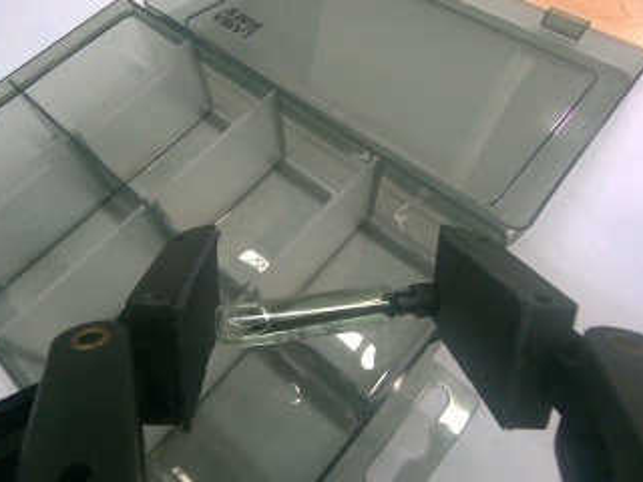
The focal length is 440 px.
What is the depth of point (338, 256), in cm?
17.6
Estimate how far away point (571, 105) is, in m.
0.196
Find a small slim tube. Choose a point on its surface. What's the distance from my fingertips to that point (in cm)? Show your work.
Where the fingertips would meet: pixel (321, 266), depth ≈ 11.2 cm
Small slim tube: pixel (280, 320), depth ≈ 8.3 cm
Forward = object depth − fingertip depth = 8.3 − 11.2 = -2.9 cm
Right of the fingertips ≈ -1.0 cm
Down from the fingertips ≈ 0.9 cm
Straight-line distance = √(forward² + right² + down²) = √((-2.9)² + (-1.0)² + 0.9²) = 3.2 cm
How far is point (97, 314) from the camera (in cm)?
16.3
